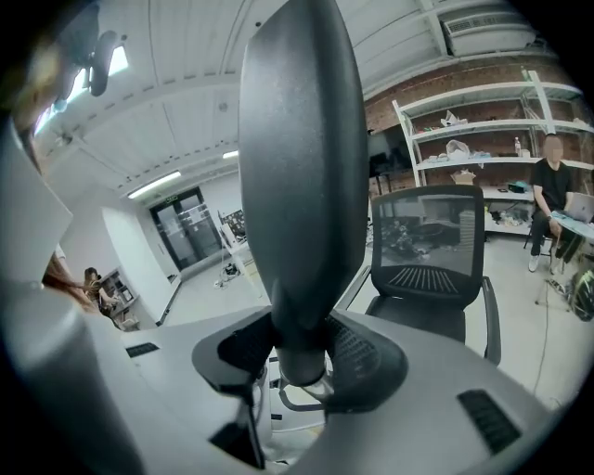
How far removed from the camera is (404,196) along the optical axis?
53.7cm

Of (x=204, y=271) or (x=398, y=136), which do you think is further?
(x=204, y=271)

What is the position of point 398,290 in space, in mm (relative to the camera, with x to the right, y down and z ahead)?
(501, 249, 610)

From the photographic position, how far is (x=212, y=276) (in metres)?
3.531

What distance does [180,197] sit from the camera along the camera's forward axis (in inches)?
157.07

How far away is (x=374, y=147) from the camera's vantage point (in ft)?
6.938

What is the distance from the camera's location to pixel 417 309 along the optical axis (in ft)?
1.731

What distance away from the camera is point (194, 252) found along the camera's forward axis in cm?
450.2

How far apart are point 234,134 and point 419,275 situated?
401.3 centimetres

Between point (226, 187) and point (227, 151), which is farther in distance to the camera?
point (226, 187)

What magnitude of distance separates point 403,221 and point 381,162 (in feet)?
7.676

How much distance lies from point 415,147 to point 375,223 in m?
2.474

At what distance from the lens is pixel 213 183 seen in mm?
4468

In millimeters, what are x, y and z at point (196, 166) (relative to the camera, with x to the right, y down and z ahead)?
(-3081, -2240, 3313)

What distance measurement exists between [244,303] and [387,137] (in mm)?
3590

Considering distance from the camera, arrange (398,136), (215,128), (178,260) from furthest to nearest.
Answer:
(178,260) > (215,128) > (398,136)

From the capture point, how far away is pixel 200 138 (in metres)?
2.186
